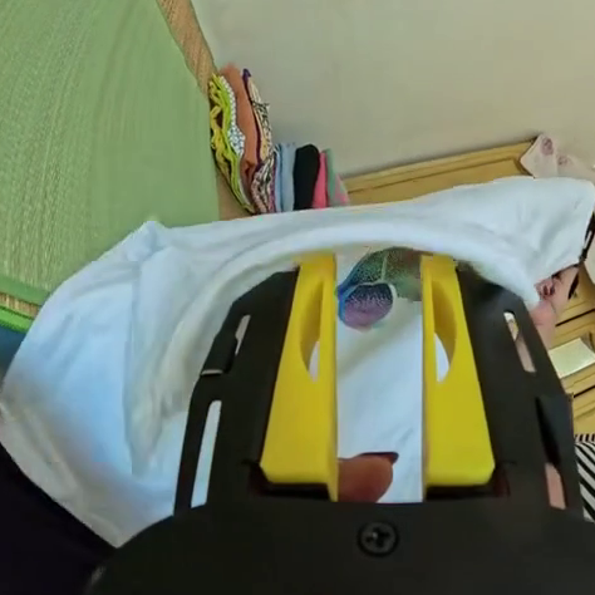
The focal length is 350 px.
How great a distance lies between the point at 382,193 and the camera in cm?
211.4

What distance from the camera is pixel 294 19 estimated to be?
110.5cm

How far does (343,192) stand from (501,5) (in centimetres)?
115.9

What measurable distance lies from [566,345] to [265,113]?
2.053m

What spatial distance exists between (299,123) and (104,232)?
150.1 centimetres

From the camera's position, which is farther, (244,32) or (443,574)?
(244,32)

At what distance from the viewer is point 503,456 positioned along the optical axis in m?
0.058

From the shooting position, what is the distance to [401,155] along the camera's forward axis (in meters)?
2.092

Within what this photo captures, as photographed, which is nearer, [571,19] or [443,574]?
[443,574]

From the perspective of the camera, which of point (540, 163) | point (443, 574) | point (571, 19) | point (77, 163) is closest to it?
point (443, 574)

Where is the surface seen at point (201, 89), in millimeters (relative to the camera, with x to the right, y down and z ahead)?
(-353, -681, 1055)

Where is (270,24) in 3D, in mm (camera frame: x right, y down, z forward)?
(-157, -1033, 1116)

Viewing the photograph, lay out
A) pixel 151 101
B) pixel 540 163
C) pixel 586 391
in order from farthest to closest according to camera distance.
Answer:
pixel 540 163, pixel 586 391, pixel 151 101

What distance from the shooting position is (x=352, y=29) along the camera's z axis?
46.11 inches

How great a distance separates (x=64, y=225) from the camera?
377 mm

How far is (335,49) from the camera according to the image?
127.1 cm

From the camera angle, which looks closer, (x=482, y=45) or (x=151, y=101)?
(x=151, y=101)

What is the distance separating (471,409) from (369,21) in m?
1.578

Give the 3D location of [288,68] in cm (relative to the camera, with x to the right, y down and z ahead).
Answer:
(-8.2, -98.4, 134.4)

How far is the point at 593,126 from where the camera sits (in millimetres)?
1870

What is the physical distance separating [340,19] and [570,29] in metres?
1.222

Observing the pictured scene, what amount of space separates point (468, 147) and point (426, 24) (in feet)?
3.800

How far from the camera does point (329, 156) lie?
1.632 meters
